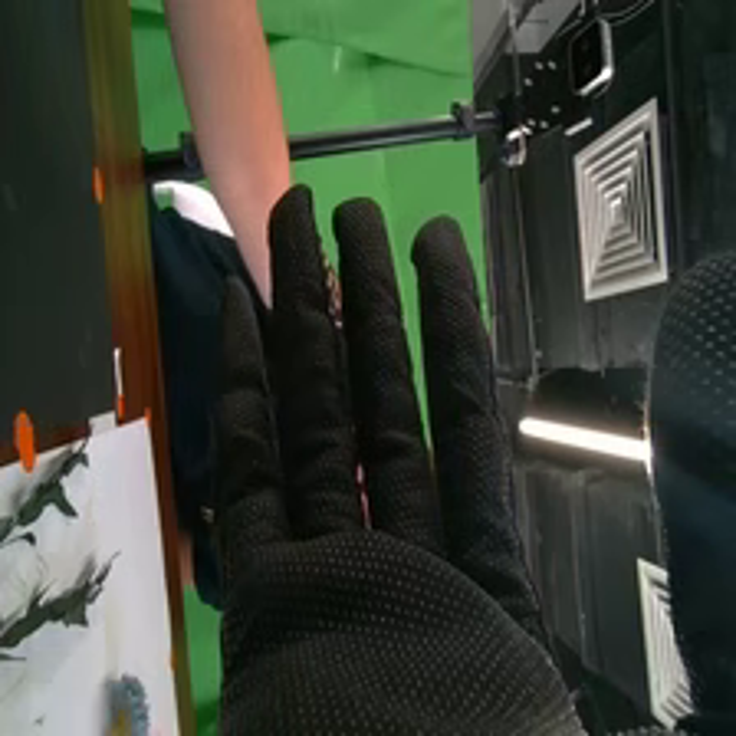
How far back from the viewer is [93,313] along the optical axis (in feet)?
0.990

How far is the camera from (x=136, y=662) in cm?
31.8

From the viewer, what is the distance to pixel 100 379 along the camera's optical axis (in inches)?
11.88

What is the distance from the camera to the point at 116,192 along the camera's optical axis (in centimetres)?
37.2

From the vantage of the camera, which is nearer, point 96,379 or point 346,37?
point 96,379

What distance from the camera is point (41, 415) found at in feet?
0.751

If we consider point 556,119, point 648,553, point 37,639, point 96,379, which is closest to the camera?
point 37,639

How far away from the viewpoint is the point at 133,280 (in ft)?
1.284

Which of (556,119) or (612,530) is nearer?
(556,119)

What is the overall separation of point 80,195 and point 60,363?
0.093m

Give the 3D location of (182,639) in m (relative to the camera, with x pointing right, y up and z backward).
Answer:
(-0.223, -0.181, -0.434)

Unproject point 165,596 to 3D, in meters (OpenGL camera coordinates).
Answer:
(-0.221, -0.139, -0.396)

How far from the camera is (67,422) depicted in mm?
254

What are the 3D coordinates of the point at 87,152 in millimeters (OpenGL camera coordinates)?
(-246, 104, -318)

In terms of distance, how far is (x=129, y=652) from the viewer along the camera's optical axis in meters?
0.308

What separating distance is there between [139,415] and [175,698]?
177 millimetres

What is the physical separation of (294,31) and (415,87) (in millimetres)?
518

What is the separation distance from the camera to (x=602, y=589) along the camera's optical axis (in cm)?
155.8

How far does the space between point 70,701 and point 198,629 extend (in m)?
1.058

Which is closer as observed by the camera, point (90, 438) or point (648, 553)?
point (90, 438)

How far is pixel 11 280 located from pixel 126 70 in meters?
0.293

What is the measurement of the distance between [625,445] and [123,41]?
62.76 inches

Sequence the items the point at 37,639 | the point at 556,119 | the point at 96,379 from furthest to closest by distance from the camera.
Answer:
1. the point at 556,119
2. the point at 96,379
3. the point at 37,639
